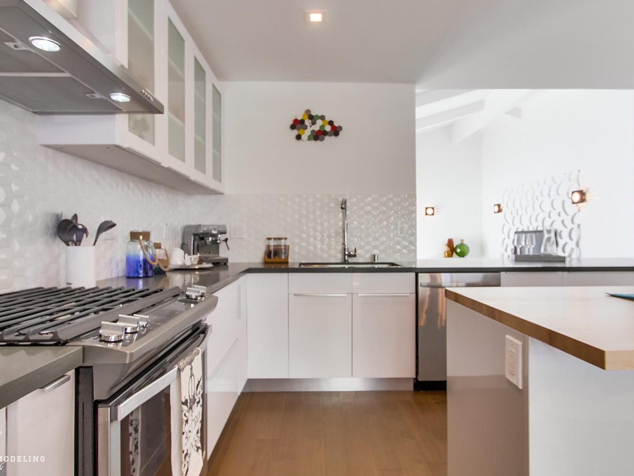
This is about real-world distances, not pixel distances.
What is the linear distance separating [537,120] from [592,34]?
119 inches

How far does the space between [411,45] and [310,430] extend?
2497 millimetres

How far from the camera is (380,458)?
1.85 m

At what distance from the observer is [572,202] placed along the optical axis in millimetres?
4337

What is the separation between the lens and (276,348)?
2600mm

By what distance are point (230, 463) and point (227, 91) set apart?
2674 millimetres

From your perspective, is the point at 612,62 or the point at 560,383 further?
the point at 612,62

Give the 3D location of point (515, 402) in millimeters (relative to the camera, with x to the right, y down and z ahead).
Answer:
(465, 384, 878)

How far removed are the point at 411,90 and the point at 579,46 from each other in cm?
120

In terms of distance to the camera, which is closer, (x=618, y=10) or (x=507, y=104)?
(x=618, y=10)

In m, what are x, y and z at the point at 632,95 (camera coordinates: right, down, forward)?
(2.93, -1.32, 3.46)

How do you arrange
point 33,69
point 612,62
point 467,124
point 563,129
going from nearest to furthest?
1. point 33,69
2. point 612,62
3. point 563,129
4. point 467,124

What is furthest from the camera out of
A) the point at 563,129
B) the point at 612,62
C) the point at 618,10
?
the point at 563,129

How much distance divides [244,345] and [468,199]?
20.7 ft

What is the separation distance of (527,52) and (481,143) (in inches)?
204

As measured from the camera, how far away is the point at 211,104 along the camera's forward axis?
2.74 meters

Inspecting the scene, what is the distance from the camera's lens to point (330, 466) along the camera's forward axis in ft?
5.89

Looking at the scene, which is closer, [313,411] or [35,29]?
[35,29]

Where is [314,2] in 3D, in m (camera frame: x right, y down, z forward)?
(-0.01, -1.29, 2.07)

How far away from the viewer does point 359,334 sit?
259 centimetres

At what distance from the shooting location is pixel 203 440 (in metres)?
1.39

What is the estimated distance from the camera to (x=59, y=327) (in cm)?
78

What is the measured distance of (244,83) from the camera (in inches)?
124
